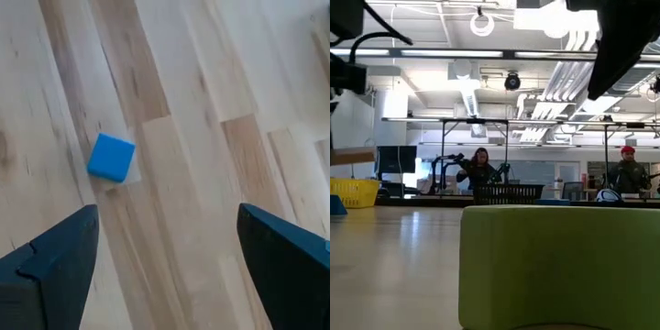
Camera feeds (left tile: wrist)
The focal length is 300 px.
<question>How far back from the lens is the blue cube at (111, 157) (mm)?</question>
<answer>approximately 233 millimeters</answer>
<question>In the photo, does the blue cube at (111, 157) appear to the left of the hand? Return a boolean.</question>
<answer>true</answer>
